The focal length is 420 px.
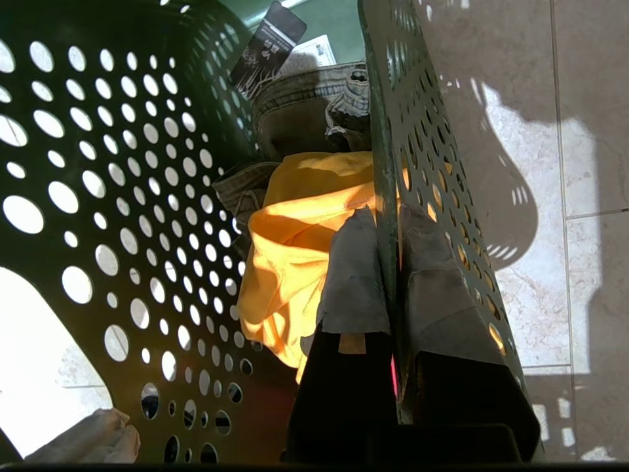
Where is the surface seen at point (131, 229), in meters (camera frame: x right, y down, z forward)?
(-0.093, -0.003, 0.224)

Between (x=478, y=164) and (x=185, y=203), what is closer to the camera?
(x=185, y=203)

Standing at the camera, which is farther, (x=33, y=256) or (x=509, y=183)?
(x=509, y=183)

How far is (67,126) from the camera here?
0.211 m

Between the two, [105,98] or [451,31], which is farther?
[451,31]

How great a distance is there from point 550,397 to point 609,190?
271 mm

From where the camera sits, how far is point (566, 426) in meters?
0.510

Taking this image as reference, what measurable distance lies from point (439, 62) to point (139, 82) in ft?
1.000

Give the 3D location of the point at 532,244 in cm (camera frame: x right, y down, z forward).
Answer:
(25.3, 1.0, 46.9)

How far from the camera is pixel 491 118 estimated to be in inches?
17.19

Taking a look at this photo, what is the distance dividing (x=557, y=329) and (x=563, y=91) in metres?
0.279

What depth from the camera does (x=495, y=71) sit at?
0.421 metres

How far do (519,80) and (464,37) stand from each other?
7.3 centimetres

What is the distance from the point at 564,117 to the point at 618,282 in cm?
20.4

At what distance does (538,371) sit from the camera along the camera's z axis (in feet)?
1.677

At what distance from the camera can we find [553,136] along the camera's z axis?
0.425 metres

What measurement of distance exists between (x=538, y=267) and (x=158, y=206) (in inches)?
16.73

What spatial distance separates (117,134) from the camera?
23.3 cm

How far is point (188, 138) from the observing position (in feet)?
0.941

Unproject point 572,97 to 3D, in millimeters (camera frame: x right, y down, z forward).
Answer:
(264, -142, 408)

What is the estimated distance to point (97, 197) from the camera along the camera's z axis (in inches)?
8.41
